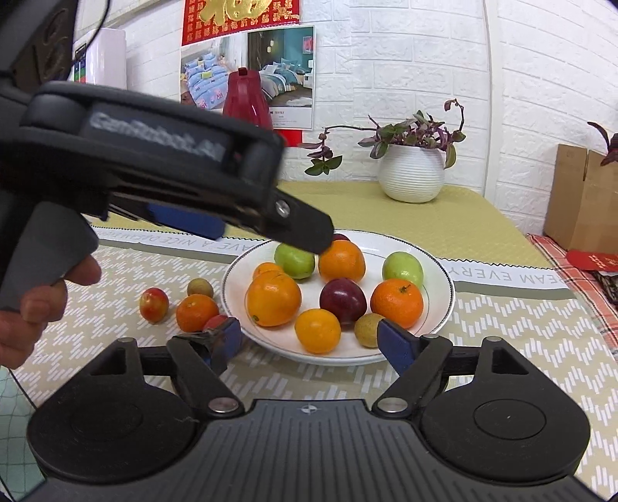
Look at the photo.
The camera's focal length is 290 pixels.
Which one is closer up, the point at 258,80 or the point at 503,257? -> point at 503,257
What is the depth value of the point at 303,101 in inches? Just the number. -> 25.7
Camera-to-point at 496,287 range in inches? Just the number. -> 10.7
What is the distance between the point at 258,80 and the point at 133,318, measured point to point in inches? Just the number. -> 23.1
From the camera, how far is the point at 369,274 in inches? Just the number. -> 11.4
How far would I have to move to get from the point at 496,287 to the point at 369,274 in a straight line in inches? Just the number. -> 5.8
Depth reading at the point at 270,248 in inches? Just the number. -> 12.1
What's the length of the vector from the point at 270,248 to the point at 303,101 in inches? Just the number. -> 20.0
